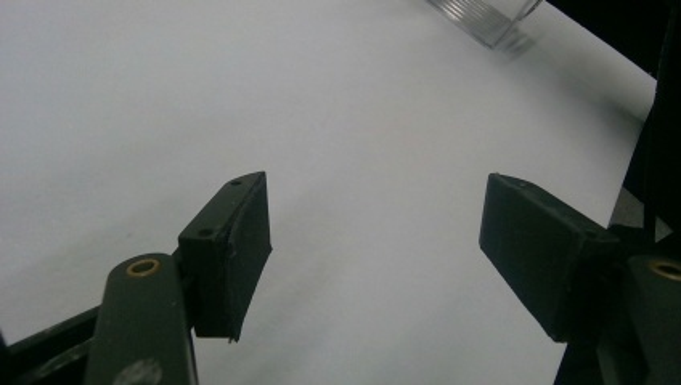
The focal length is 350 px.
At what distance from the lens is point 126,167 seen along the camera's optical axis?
0.532 feet

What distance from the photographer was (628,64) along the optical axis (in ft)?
1.46

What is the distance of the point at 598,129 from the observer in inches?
13.17

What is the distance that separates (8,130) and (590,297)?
0.22 metres

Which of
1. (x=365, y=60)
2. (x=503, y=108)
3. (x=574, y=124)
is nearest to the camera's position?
(x=365, y=60)

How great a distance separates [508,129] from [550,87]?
111 mm

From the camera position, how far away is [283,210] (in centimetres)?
17.8

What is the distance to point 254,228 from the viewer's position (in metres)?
0.09

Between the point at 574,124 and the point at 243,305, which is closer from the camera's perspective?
the point at 243,305

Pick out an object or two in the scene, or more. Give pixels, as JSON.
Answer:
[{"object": "clear tray", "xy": [482, 16]}]

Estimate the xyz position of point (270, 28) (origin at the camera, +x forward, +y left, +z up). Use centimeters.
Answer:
(25.2, 5.1, 12.0)

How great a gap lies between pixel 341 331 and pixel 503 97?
25.6cm

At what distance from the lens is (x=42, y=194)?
144mm

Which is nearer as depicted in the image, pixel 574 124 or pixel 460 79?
pixel 460 79

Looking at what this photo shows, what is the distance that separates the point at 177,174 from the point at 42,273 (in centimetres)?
6.4

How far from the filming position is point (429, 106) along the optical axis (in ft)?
0.87

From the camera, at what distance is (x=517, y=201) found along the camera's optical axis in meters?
0.09

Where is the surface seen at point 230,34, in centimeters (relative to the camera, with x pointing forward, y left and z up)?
(23.5, 7.5, 10.7)
